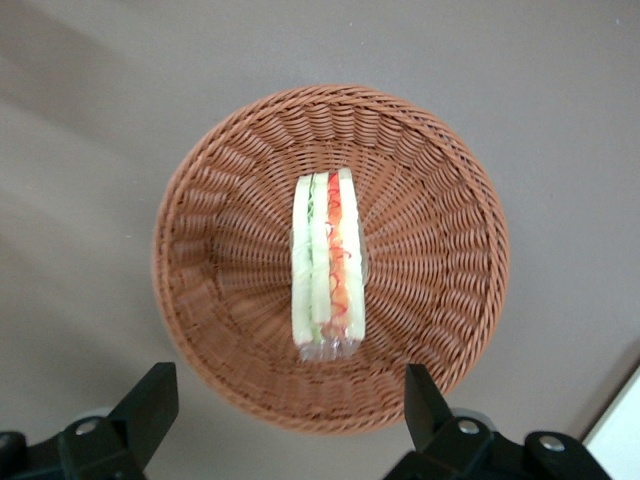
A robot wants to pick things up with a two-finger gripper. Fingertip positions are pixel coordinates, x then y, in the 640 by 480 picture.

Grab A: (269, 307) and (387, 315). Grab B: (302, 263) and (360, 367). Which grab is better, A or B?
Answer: A

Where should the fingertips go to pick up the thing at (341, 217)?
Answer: [[274, 278], [383, 280]]

